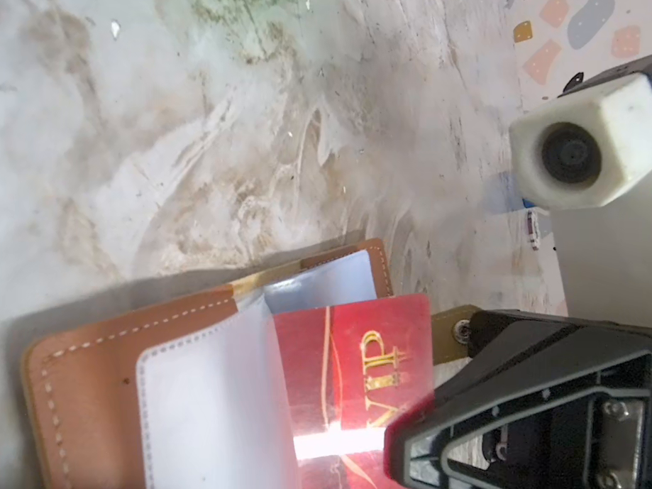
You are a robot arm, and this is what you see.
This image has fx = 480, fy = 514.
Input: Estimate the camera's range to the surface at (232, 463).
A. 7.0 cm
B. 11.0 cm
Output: B
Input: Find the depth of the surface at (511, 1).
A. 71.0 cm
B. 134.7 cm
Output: A
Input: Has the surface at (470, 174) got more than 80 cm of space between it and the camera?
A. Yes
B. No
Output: B
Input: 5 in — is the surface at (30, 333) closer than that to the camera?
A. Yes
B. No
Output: A
